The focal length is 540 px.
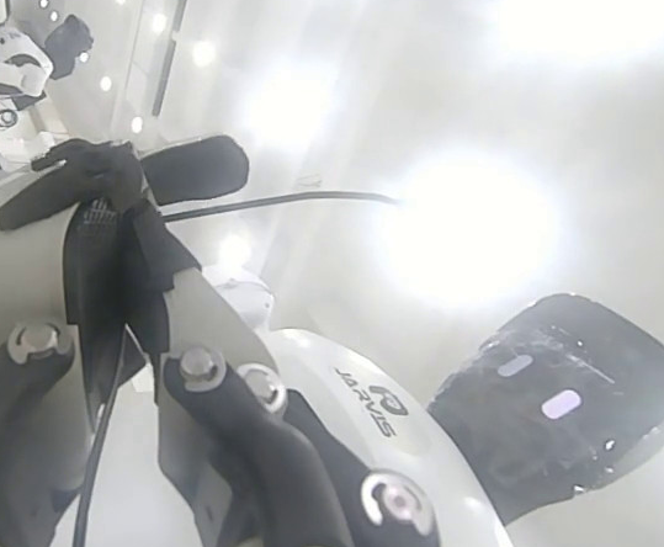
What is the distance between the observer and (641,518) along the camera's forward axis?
10.632ft

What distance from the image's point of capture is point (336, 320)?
4569mm

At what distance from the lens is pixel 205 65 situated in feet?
18.08

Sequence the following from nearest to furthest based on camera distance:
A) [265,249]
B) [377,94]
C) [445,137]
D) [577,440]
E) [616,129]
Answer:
[577,440], [616,129], [445,137], [377,94], [265,249]

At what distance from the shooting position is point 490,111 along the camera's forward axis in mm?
3623

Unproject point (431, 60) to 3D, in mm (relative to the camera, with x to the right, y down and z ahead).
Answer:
(580, -1390, 3891)

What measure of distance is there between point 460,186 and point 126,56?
444.3 centimetres

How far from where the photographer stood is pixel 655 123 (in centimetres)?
310.0

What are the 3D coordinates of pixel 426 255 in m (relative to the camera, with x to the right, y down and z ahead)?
(0.532, -0.138, 4.000)

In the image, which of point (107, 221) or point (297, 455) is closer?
point (297, 455)

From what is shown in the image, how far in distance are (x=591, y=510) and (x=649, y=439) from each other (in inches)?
118.29

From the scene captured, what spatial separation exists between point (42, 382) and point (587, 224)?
3.47 meters

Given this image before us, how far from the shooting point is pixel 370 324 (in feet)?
14.29

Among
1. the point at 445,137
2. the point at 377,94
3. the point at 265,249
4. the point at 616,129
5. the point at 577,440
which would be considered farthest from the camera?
the point at 265,249

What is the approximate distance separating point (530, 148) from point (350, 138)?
1.31m

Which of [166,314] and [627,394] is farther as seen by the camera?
[627,394]

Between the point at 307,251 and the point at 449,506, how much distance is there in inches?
168.23

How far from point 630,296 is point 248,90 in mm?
3319

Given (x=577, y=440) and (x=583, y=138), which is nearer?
(x=577, y=440)

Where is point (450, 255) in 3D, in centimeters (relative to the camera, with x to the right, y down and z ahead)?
(64.3, -13.4, 387.3)

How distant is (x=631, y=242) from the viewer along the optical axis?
3195 mm

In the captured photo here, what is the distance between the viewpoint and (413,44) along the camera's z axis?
13.075 ft

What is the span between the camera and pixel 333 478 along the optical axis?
0.273 ft
